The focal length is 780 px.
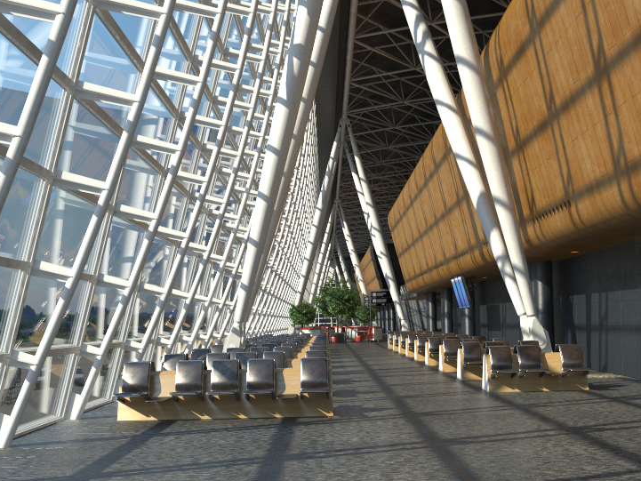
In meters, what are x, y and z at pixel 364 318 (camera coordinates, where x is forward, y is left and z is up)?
(61.13, -3.41, -6.14)

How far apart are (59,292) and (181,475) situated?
14.7 feet

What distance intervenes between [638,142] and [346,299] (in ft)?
130

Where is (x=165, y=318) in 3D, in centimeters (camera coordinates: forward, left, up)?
(1829, 363, -184)

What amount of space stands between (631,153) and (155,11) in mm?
7585

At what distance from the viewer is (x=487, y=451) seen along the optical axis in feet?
26.9

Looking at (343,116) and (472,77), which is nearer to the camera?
(472,77)

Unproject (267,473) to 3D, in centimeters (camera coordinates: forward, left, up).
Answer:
(723, 50, -219)

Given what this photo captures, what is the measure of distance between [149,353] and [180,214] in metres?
3.16

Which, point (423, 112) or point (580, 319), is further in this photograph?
point (423, 112)

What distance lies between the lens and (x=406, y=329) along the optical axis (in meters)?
52.3

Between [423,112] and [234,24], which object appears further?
[423,112]

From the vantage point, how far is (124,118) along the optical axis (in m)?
12.0

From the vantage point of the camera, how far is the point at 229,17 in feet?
59.4

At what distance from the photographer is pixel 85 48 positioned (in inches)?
383

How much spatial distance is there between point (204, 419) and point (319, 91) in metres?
33.9

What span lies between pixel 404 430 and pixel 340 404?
335 cm

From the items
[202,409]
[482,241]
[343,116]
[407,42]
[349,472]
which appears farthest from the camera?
[343,116]

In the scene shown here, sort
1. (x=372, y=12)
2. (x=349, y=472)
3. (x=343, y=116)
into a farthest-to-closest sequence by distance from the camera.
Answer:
(x=343, y=116) > (x=372, y=12) > (x=349, y=472)

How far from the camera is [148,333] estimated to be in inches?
576

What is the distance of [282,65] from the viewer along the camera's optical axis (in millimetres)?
29094

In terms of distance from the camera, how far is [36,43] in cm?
852

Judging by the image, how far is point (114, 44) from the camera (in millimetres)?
10944
